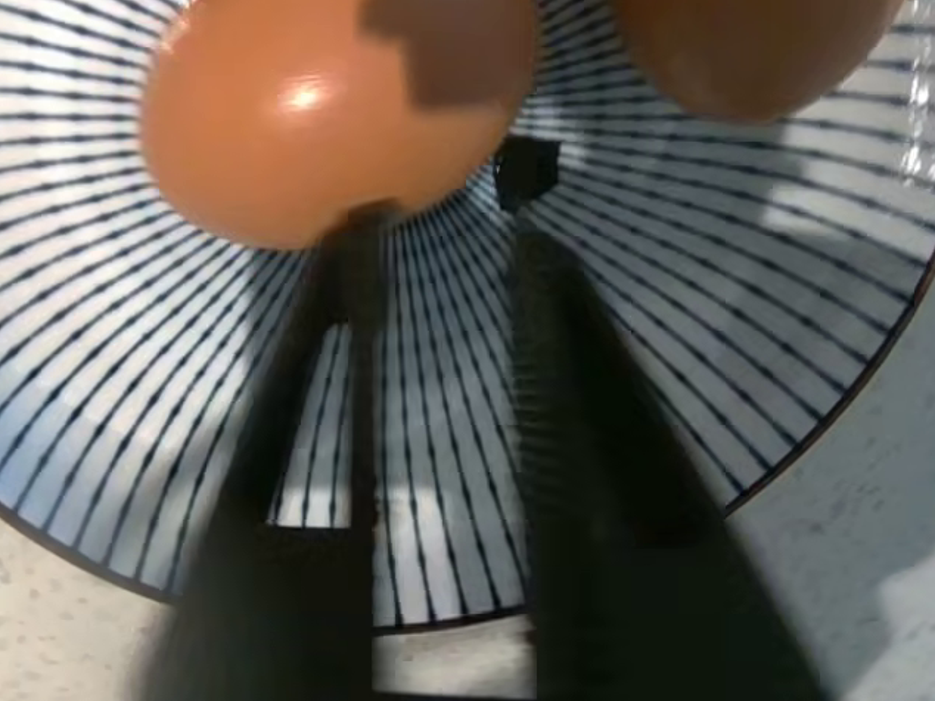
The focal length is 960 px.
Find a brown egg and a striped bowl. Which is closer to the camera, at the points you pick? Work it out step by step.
Brown egg: at (344, 64), depth ≈ 11.2 cm
Striped bowl: at (56, 322), depth ≈ 16.9 cm
Depths: 11.2 < 16.9
Closer: brown egg
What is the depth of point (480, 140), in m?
0.124
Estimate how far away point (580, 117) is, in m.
0.168
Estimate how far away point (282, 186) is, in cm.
11.9
